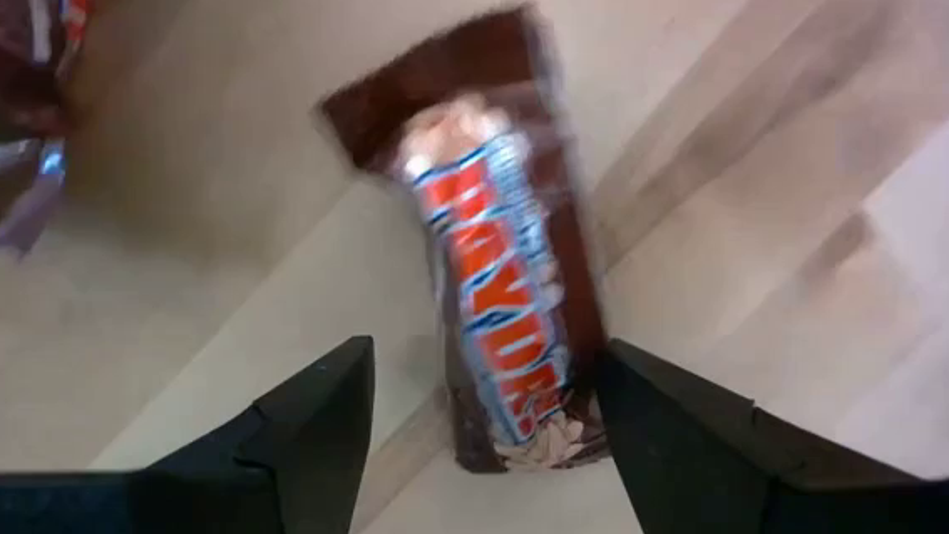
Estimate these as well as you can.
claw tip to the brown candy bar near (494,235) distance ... 0.033 metres.
